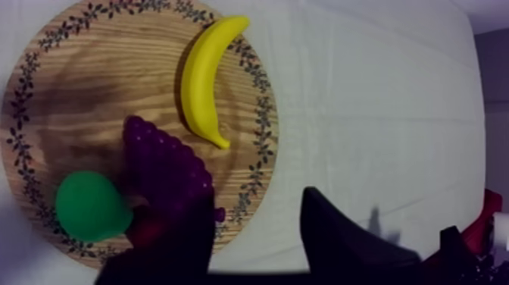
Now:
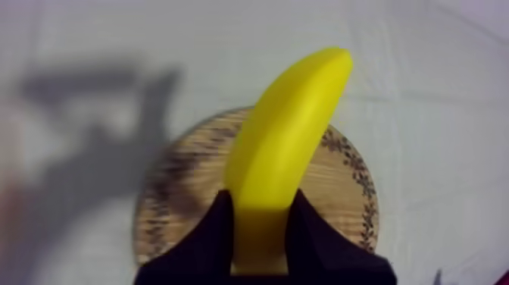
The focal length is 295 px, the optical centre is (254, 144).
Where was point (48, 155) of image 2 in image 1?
out of view
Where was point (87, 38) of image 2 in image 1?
out of view
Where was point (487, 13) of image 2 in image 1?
out of view
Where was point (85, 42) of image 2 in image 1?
out of view
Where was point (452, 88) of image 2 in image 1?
[372, 15]
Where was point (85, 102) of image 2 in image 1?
out of view
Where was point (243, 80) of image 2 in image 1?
out of view
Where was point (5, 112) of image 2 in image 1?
out of view
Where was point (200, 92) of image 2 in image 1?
out of view
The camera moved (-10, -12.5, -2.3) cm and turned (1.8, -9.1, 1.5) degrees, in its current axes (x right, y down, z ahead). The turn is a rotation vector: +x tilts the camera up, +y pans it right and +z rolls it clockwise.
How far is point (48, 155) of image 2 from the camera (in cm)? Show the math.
In image 1: out of view, so can't triangulate
Estimated depth ≈ 26.5 cm
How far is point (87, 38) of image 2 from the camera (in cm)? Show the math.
In image 1: out of view, so can't triangulate
Estimated depth ≈ 28.0 cm
